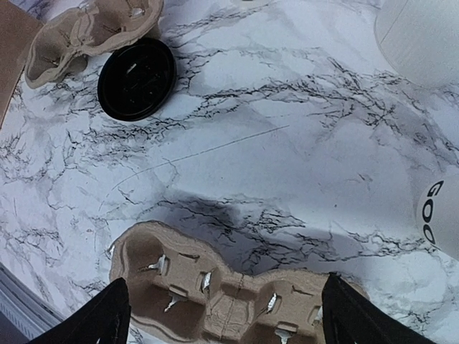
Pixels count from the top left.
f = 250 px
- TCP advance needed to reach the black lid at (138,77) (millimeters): 197
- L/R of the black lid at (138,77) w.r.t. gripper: left
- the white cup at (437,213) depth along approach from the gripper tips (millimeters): 47
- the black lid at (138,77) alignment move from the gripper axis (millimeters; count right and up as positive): -91, 71
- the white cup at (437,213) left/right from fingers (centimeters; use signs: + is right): 16.3
